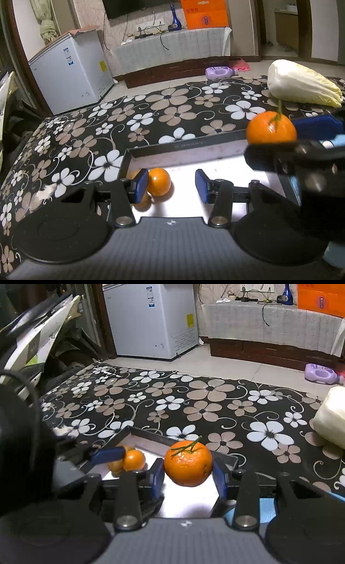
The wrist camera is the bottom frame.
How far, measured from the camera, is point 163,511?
0.224 m

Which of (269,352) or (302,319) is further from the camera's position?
(269,352)

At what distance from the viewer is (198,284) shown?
1790mm

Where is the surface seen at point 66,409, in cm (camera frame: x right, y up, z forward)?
(-27.4, 3.2, 47.3)

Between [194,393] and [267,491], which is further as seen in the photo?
[194,393]

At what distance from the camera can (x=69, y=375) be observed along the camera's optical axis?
116.2 cm

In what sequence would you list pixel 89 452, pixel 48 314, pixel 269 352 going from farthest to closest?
pixel 269 352, pixel 48 314, pixel 89 452

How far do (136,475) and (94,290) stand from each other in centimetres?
240.8

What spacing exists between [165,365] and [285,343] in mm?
1072

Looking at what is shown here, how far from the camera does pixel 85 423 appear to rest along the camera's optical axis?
413 millimetres

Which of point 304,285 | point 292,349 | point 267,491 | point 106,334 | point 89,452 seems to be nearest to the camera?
point 267,491

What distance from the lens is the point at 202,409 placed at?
1.257 feet

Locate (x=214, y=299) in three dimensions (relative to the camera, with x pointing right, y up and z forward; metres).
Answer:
(0.423, 1.296, 1.814)

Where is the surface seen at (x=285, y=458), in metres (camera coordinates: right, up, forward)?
(0.159, -0.051, 0.254)

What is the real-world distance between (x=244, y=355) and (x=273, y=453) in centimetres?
157.1

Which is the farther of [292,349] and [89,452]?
[292,349]

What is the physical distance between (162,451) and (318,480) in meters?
0.222

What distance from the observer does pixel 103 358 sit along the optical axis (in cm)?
142.5

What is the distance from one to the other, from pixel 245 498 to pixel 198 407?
1.074ft

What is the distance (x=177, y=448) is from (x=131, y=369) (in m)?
0.511

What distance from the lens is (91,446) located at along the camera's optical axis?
0.683ft

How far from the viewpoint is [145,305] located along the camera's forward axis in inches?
63.95

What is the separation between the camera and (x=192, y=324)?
1.963 metres
